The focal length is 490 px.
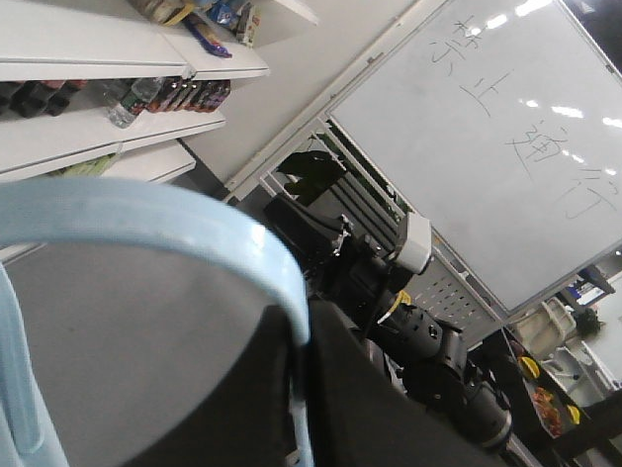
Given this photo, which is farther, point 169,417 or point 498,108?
point 498,108

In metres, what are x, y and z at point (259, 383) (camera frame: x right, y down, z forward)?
(-0.009, 0.025, 0.081)

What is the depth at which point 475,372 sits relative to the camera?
1.592 feet

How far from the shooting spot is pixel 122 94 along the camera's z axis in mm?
1420

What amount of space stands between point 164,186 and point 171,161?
2.097 m

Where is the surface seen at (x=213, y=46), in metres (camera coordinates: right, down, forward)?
(-0.302, -0.579, 1.484)

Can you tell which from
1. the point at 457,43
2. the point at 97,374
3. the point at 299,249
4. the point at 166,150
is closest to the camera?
the point at 299,249

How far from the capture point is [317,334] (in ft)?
0.326

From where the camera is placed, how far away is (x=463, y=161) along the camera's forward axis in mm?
1974

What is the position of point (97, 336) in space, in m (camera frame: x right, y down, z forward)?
(-0.633, 0.306, 1.450)

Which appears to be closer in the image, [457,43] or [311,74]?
[457,43]

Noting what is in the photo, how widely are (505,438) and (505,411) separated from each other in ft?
0.083

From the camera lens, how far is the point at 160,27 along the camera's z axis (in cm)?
126.6

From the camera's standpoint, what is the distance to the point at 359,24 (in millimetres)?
2167

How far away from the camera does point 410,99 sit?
76.33 inches

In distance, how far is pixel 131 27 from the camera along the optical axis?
1.107 meters

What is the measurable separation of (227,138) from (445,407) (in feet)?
7.008

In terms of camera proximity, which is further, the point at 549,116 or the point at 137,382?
the point at 549,116

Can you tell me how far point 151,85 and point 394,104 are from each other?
0.987 meters

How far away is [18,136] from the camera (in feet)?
3.432

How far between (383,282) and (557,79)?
1731 mm

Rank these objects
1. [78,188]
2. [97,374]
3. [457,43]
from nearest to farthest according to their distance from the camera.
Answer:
[78,188], [97,374], [457,43]

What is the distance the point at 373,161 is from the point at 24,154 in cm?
134.2
